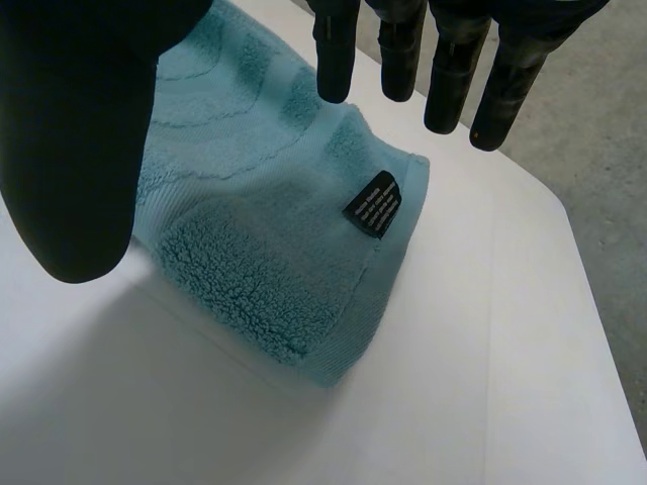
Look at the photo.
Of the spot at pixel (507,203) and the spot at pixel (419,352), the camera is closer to the spot at pixel (419,352).
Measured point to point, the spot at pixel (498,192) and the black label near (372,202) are 10.7 in apart.
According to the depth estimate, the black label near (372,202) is 9.3 in from the camera.
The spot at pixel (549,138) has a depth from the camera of 22.3 in.
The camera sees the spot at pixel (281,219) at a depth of 7.8 in.
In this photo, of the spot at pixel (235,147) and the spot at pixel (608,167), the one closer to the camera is the spot at pixel (235,147).
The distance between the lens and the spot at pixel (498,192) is 17.6 in.
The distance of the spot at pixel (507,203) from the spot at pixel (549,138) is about 8.1 in.
